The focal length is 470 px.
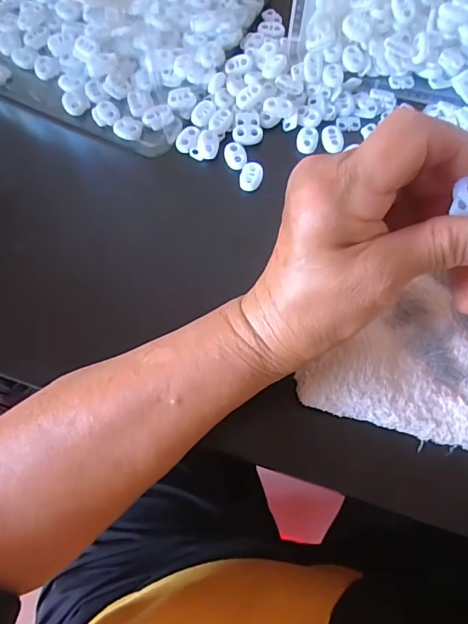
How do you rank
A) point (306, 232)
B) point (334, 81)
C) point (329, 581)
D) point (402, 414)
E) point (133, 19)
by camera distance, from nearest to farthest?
point (306, 232) → point (402, 414) → point (329, 581) → point (334, 81) → point (133, 19)

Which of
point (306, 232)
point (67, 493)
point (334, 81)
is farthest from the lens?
point (334, 81)

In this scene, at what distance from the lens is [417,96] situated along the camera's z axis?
35.6 centimetres

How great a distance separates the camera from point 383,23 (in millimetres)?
345

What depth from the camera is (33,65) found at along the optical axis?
1.235 feet

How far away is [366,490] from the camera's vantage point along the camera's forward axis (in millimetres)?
273

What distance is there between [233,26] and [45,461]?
1.153ft

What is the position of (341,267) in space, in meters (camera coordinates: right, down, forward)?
(0.044, -0.018, 0.190)

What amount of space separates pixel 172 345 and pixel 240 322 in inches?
1.47

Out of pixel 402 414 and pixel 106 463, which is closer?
pixel 106 463

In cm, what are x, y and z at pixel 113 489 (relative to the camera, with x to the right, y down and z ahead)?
(-5.9, 8.8, 23.1)

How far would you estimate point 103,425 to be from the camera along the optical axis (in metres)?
0.228

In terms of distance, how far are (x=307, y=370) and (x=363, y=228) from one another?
11.0 centimetres

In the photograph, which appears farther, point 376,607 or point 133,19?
point 133,19

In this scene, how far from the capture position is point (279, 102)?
1.143ft

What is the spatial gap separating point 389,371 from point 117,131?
0.843 feet

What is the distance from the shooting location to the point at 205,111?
0.354m

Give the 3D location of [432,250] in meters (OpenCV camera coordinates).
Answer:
(0.083, -0.026, 0.194)

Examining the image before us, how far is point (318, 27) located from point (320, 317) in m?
0.256

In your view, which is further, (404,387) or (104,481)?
(404,387)

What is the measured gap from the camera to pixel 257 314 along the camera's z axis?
0.223 metres

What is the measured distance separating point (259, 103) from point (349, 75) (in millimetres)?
71

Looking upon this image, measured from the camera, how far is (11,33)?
1.269ft
